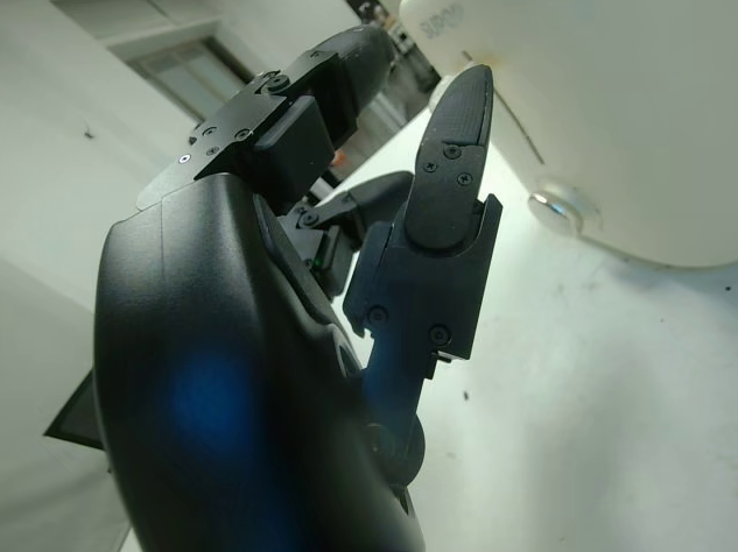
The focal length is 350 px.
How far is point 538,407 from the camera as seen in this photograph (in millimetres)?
161

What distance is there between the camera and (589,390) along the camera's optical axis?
0.486 feet

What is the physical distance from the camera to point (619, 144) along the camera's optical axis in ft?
0.385

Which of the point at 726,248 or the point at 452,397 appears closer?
the point at 726,248

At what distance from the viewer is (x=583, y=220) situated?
157mm

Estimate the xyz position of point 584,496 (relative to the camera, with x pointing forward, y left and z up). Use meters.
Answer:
(0.128, -0.078, -0.080)

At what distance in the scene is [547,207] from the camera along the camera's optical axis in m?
0.162

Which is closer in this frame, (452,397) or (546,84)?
(546,84)

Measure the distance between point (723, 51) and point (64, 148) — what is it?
6.030 ft

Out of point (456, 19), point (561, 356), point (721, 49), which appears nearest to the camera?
point (721, 49)

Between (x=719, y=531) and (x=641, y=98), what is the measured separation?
128mm

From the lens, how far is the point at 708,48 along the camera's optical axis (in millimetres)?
84

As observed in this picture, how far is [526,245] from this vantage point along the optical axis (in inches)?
9.03

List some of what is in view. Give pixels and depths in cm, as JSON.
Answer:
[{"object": "small lever knob", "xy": [557, 213], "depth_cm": 15.9}]

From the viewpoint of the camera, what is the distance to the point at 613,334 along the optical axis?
15.4 centimetres

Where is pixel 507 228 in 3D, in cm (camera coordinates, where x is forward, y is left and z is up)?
(25.7, -10.2, 3.5)

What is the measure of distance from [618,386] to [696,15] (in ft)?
0.410

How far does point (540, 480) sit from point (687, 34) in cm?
15.5
